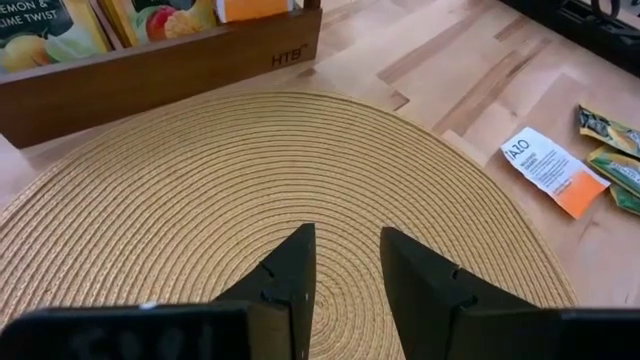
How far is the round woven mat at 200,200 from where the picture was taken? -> 212 mm or so.
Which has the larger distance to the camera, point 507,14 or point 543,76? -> Point 507,14 is deeper.
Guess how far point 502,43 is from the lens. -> About 384 mm from the camera.
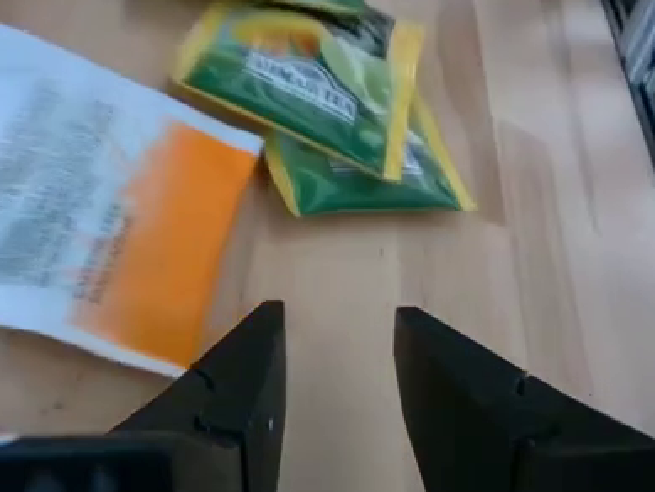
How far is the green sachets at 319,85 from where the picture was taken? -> 149 mm or so.
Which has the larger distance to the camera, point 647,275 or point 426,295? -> Point 647,275 is deeper.
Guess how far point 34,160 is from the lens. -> About 107 mm from the camera.
